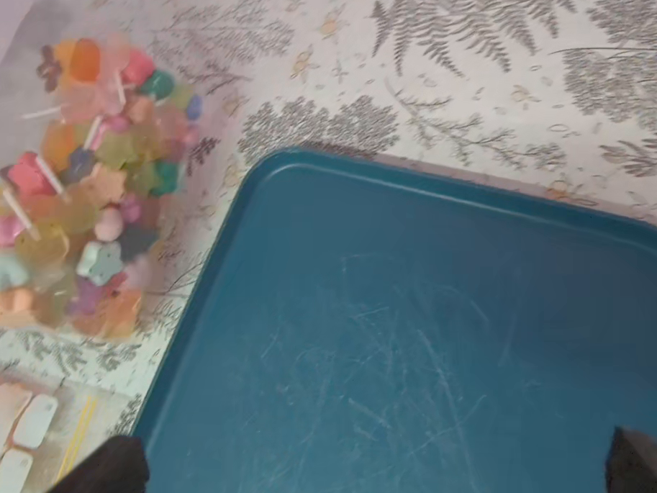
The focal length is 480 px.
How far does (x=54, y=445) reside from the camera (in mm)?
327

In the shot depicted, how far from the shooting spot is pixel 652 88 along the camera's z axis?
25.7 cm

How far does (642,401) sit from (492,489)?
0.078 m

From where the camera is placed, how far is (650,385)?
216 millimetres

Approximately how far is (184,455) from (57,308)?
0.106 m

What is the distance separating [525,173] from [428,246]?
70mm

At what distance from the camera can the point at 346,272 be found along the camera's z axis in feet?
0.944

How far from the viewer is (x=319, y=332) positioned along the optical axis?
282 millimetres

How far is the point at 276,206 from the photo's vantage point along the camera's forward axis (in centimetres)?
32.2

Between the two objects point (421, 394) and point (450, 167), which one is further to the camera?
point (450, 167)

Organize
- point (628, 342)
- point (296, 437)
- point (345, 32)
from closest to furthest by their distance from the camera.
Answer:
point (628, 342), point (296, 437), point (345, 32)

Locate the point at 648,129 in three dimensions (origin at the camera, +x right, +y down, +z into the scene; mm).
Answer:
(181, -62, 252)

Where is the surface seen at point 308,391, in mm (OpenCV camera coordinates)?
(-9, 72, 275)

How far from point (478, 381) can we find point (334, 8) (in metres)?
0.277

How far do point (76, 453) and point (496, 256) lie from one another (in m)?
0.274

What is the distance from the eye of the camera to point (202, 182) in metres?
0.359

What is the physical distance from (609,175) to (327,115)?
0.186 meters

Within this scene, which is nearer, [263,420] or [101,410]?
[263,420]

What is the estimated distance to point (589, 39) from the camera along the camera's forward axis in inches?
11.03

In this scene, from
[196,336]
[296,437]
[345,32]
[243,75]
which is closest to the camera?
[296,437]

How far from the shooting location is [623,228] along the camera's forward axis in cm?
23.4

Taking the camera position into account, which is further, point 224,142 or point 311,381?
point 224,142

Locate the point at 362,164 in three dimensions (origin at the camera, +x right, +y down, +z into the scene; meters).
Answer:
(0.022, -0.049, 0.298)
